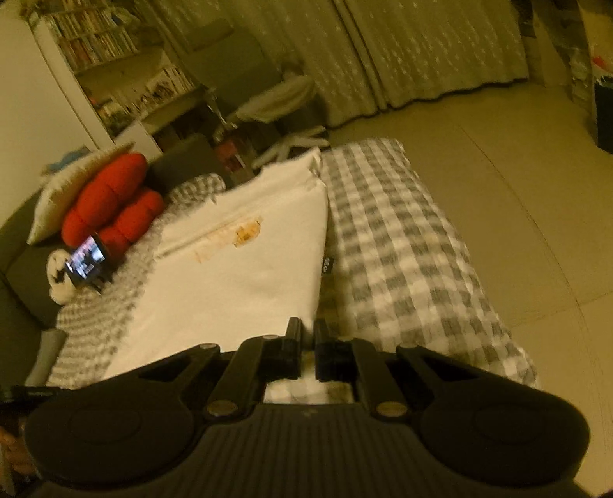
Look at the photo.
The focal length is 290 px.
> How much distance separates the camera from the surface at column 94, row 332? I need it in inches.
19.2 inches.
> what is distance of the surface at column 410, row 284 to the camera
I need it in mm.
240 millimetres.
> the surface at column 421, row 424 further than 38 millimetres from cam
Yes.
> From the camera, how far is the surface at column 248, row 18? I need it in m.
1.452 metres.
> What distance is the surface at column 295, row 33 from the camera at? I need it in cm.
151.0 centimetres.
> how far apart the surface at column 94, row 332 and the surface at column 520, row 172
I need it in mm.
1430 millimetres.
